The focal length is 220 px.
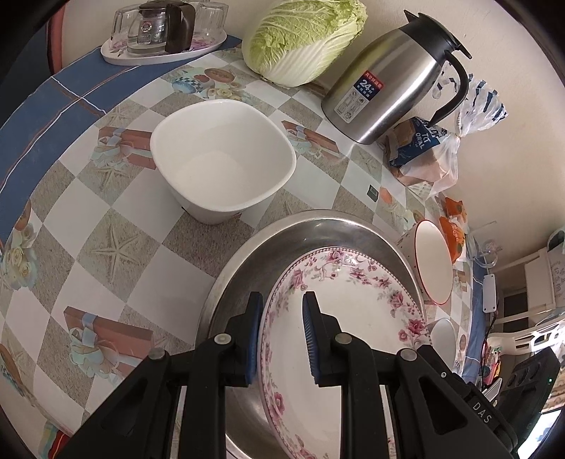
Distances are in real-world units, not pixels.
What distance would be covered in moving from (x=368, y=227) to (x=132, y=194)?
22.4 centimetres

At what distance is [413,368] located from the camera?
58 mm

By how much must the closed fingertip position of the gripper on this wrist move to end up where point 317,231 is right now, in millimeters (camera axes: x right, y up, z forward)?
(28, 44, 37)

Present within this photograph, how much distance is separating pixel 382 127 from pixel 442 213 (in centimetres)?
26.6

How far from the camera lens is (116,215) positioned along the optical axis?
0.507ft

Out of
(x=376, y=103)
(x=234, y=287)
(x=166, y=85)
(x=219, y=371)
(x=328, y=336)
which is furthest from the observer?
(x=376, y=103)

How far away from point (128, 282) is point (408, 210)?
1.336 feet

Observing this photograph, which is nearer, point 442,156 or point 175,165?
point 175,165

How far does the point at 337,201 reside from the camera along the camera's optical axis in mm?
264

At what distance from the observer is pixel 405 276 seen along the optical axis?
0.201 metres

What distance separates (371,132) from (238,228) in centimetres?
28.6

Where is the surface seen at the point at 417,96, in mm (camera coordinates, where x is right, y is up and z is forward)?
(217, 233, 235)

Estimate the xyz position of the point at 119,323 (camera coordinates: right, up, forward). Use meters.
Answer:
(-0.133, -0.067, 0.132)

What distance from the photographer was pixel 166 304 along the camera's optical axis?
0.155 metres

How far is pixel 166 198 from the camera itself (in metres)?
0.180

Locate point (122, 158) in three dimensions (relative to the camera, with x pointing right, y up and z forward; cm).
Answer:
(-16.6, 8.9, 16.9)

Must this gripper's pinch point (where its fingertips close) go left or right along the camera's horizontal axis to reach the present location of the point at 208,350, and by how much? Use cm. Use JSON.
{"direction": "left", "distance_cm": 2.7}

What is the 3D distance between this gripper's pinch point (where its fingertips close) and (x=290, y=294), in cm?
1.5

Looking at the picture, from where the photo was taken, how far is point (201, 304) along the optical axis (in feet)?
0.549

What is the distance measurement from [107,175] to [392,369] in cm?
26.4

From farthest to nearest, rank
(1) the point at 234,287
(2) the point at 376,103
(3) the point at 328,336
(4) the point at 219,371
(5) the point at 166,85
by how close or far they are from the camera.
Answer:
(2) the point at 376,103 → (5) the point at 166,85 → (1) the point at 234,287 → (3) the point at 328,336 → (4) the point at 219,371

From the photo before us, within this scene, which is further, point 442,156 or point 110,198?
point 442,156

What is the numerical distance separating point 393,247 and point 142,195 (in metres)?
0.251

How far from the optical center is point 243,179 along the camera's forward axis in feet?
0.717

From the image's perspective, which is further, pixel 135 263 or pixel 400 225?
pixel 400 225

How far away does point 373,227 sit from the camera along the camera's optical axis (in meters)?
0.192

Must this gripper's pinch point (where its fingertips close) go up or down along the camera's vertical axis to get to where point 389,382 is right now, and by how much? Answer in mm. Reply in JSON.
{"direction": "down", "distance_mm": 19}
